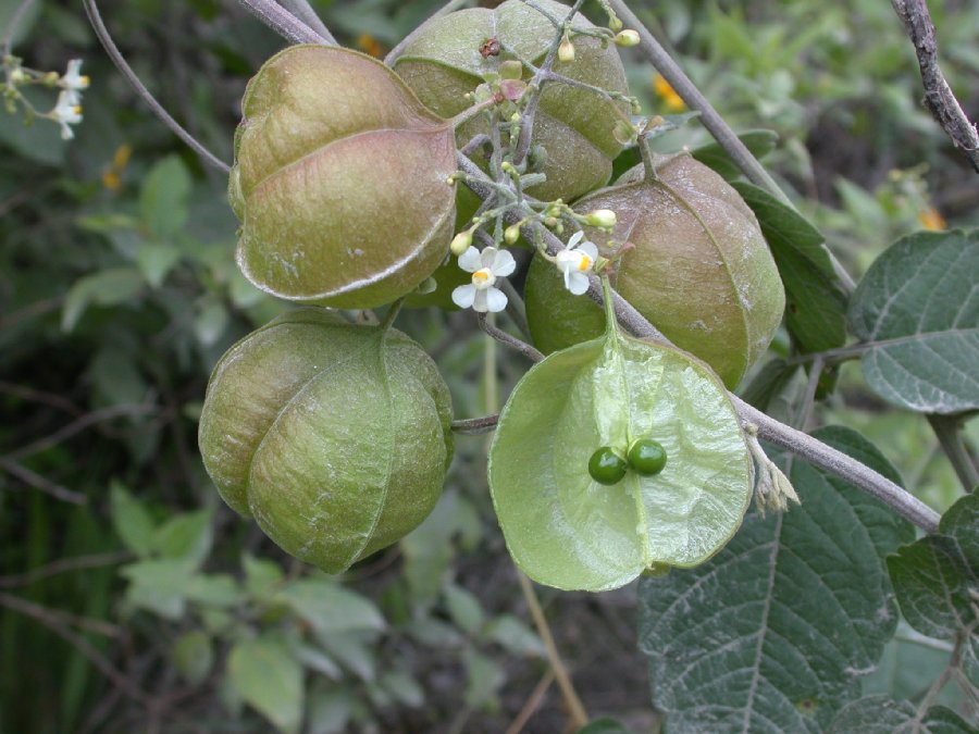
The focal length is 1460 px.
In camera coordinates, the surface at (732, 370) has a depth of 0.189 m.
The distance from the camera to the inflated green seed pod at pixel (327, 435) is 0.183 m.
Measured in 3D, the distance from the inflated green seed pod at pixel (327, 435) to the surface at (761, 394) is 0.084 m.
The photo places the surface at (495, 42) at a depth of 0.188 m.
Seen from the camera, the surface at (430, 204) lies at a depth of 0.172 m.
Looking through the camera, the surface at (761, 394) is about 0.237 m away.
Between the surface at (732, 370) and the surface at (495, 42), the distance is 0.052 m.
